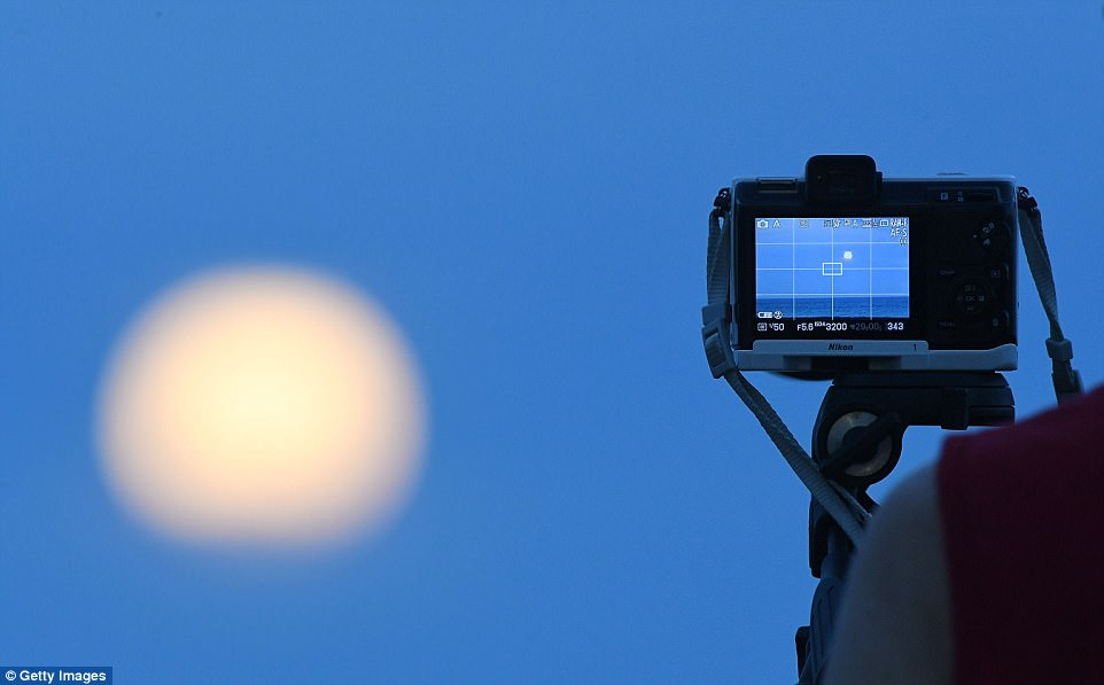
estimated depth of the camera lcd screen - 72.2 cm
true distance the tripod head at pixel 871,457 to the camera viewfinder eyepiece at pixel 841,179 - 11.2 cm
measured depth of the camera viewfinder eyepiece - 72.7 cm
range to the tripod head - 71.1 cm
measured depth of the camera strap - 73.2 cm
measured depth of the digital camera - 72.1 cm
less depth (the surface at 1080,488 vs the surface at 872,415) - The surface at 1080,488
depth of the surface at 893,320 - 72.3 cm
